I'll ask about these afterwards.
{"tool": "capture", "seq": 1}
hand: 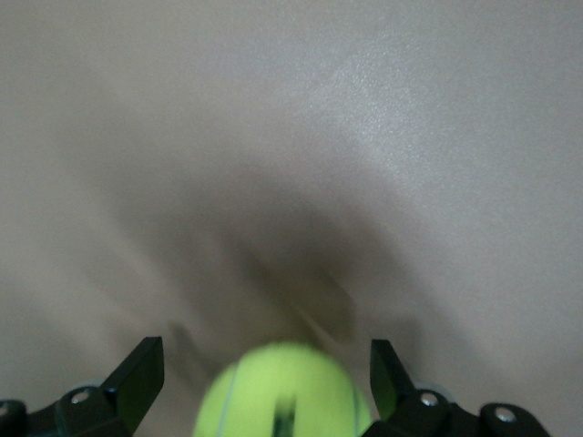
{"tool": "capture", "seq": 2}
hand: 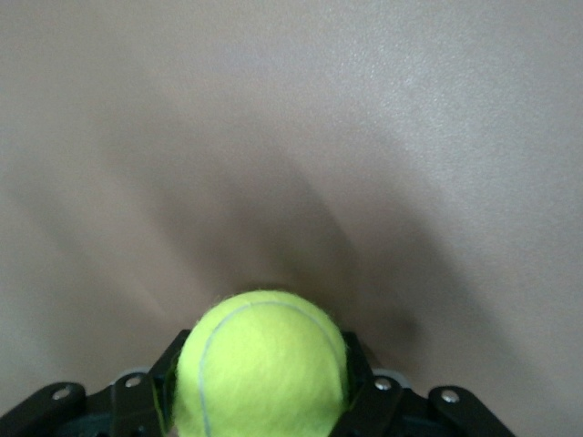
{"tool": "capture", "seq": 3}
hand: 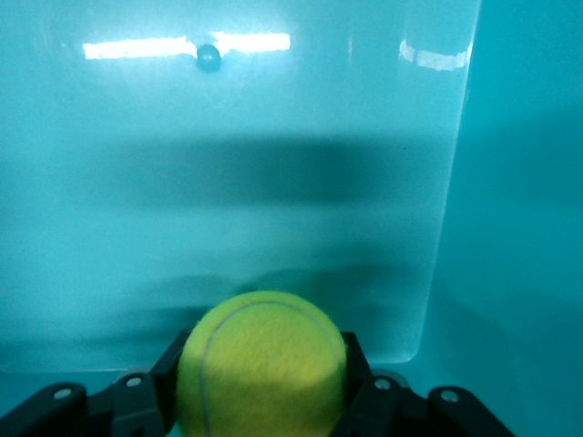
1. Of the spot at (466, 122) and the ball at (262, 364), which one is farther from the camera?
spot at (466, 122)
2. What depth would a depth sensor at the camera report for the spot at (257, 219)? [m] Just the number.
0.167
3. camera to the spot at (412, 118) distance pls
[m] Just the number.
0.159
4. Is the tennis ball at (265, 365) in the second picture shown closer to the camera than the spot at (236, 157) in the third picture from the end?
yes
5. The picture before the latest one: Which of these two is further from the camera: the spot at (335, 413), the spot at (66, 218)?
spot at (66, 218)
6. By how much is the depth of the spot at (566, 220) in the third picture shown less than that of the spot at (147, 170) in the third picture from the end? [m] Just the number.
0.034
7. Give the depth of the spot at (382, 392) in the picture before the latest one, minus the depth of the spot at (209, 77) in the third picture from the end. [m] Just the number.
-0.036
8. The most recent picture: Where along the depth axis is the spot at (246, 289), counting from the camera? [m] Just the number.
0.178
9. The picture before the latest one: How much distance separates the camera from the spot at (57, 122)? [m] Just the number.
0.159
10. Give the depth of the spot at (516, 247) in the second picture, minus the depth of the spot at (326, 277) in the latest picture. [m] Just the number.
-0.048
